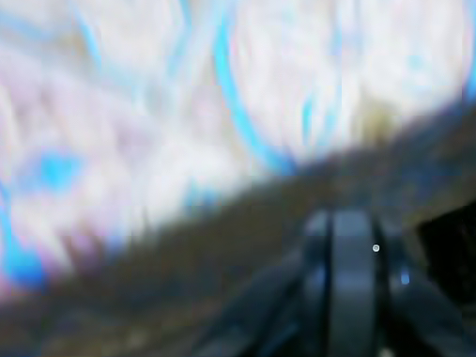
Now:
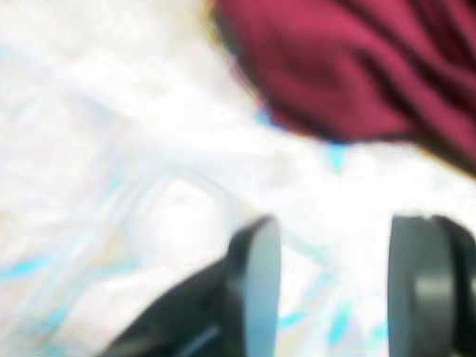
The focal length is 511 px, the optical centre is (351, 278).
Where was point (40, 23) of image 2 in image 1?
out of view
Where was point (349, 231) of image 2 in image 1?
out of view
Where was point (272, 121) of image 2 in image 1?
out of view
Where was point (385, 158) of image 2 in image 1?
out of view
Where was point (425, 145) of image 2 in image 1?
out of view
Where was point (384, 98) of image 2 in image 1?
out of view
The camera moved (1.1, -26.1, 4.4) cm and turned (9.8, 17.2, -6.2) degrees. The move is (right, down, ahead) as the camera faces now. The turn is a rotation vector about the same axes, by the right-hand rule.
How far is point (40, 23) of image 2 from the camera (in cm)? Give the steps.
Match in image 1: out of view, so can't triangulate
Estimated depth ≈ 19.0 cm
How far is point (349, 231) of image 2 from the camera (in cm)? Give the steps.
Match in image 1: out of view, so can't triangulate
Estimated depth ≈ 20.2 cm
